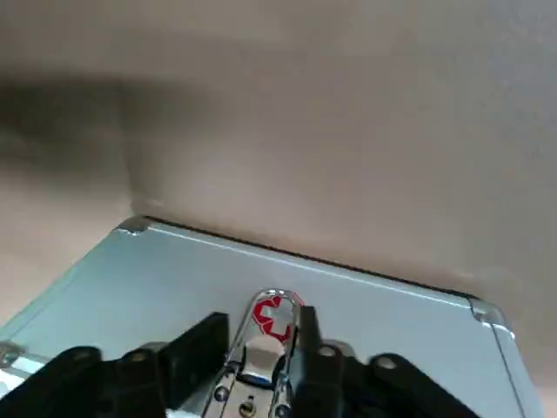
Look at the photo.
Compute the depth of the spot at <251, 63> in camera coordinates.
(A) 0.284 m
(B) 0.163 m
(B)
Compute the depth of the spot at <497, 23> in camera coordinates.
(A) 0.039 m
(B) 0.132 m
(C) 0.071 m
(B)
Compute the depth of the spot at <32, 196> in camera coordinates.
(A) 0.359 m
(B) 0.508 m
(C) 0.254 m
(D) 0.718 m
(C)
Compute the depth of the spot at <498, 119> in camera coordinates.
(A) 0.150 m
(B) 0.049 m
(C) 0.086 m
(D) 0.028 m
(A)
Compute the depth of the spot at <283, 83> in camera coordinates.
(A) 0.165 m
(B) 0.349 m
(A)
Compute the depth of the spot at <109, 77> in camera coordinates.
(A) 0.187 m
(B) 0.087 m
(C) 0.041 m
(A)
